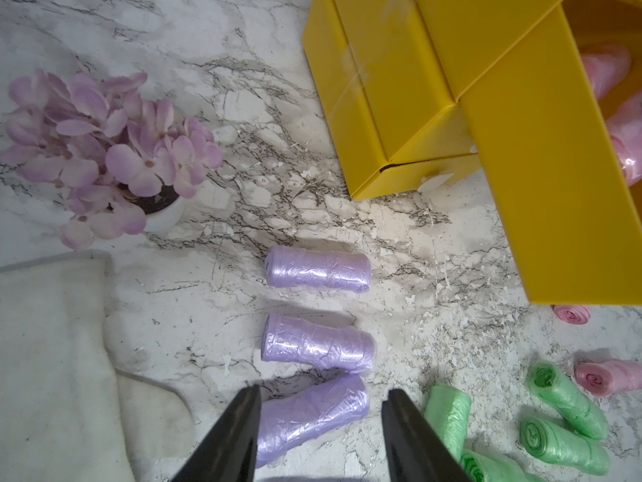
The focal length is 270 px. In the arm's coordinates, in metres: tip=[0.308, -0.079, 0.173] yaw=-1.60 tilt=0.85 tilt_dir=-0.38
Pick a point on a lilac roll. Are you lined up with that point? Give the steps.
Lilac roll: pixel (295, 340)
Where the gripper would land, going straight down: (252, 362)
Gap right in the picture ≈ 0.028 m
Gap up in the picture ≈ 0.018 m
Picture right, in the arm's axes = (cos(yaw), sin(yaw)) = (cos(-1.60), sin(-1.60)) = (-0.029, -1.000)
Picture up, in the arm's axes = (-sin(yaw), cos(yaw)) = (1.000, -0.029)
Move = gap right × picture right + gap up × picture up = 0.028 × (-0.029, -1.000) + 0.018 × (1.000, -0.029) = (0.017, -0.029) m
New position = tip + move = (0.308, -0.079) + (0.017, -0.029) = (0.325, -0.108) m
Length of the move = √(0.017² + (-0.029)²) = 0.034 m
Lined up (within 0.02 m)? 0.034 ≥ 0.02, so no
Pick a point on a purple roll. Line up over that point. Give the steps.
Purple roll: pixel (295, 419)
Where the gripper would land, going straight down: (252, 362)
Gap right in the picture ≈ 0.031 m
Gap up in the picture ≈ -0.037 m
Picture right, in the arm's axes = (cos(yaw), sin(yaw)) = (cos(-1.60), sin(-1.60)) = (-0.029, -1.000)
Picture up, in the arm's axes = (-sin(yaw), cos(yaw)) = (1.000, -0.029)
Move = gap right × picture right + gap up × picture up = 0.031 × (-0.029, -1.000) + (-0.037) × (1.000, -0.029) = (-0.038, -0.030) m
New position = tip + move = (0.308, -0.079) + (-0.038, -0.030) = (0.270, -0.109) m
Length of the move = √((-0.038)² + (-0.030)²) = 0.048 m
Already lined up (within 0.02 m)? 0.048 ≥ 0.02, so no
